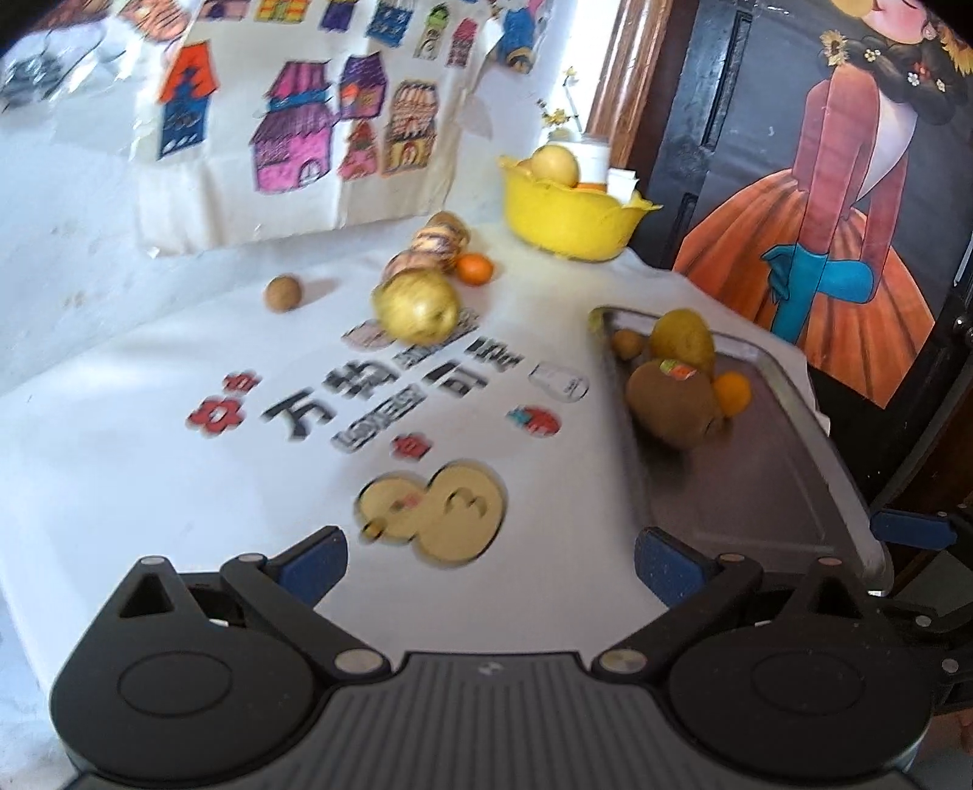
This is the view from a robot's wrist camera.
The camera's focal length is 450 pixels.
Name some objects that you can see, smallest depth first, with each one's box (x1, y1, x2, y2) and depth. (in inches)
- brown round fruit: [625, 359, 724, 450]; 9.7 in
- paper with house drawings: [133, 0, 501, 255]; 9.9 in
- gray metal tray: [593, 307, 893, 594]; 10.1 in
- yellow pear: [372, 269, 461, 346]; 10.5 in
- small brown ball: [264, 275, 303, 313]; 11.4 in
- small orange fruit: [713, 371, 752, 417]; 11.8 in
- small brown ball: [611, 329, 645, 362]; 13.5 in
- small orange fruit: [455, 253, 494, 286]; 15.6 in
- yellow basket: [499, 157, 662, 263]; 19.1 in
- yellow flower: [538, 102, 570, 127]; 19.9 in

